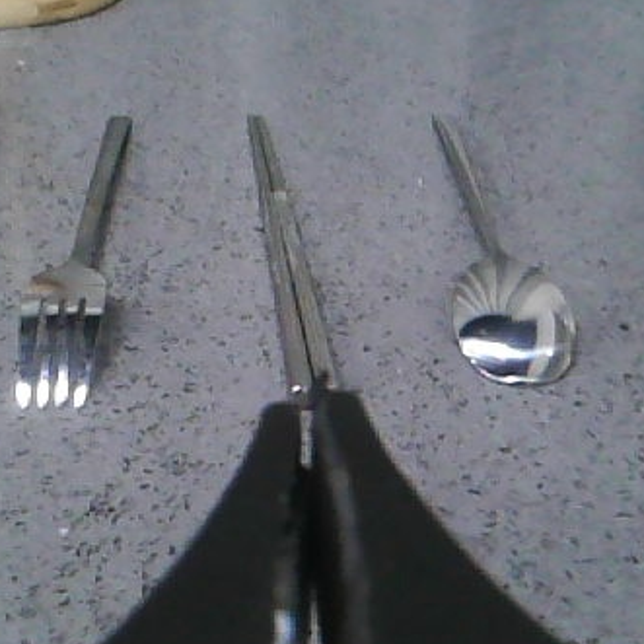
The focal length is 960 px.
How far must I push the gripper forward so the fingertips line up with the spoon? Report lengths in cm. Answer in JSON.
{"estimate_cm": 16.4}
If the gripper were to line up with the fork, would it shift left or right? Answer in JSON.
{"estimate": "left"}
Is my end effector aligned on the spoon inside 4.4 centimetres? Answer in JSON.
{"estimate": false}
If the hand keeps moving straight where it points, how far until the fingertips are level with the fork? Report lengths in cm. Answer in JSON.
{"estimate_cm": 15.6}
